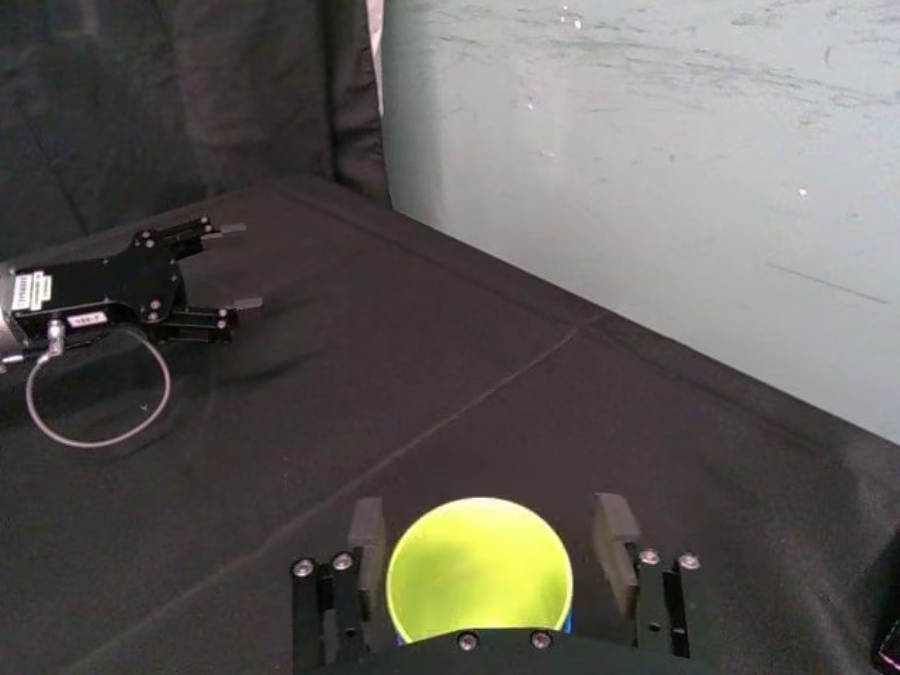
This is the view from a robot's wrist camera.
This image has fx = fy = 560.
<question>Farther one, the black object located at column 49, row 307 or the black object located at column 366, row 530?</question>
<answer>the black object located at column 49, row 307</answer>
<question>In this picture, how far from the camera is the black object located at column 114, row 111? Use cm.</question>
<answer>67.5 cm</answer>
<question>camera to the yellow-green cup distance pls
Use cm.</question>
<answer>23.7 cm</answer>
